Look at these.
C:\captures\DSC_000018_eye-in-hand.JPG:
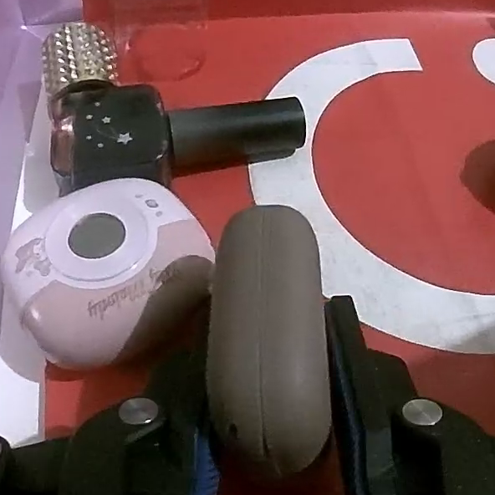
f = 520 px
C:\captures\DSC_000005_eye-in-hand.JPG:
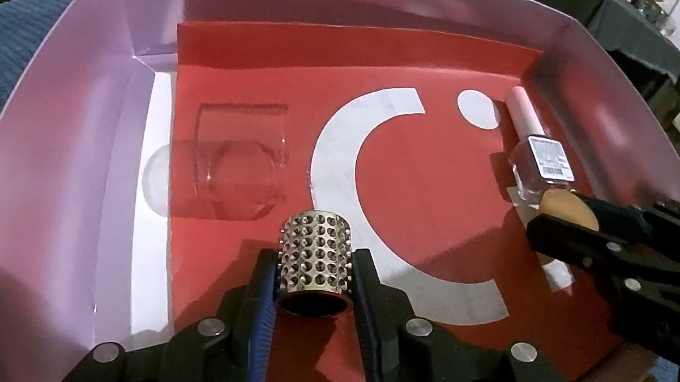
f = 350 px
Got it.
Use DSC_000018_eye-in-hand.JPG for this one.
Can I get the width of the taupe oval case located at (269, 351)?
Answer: Approx. 0.020 metres.
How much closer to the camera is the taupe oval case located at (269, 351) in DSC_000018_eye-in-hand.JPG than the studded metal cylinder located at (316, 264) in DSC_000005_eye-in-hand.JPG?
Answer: 0.024 metres.
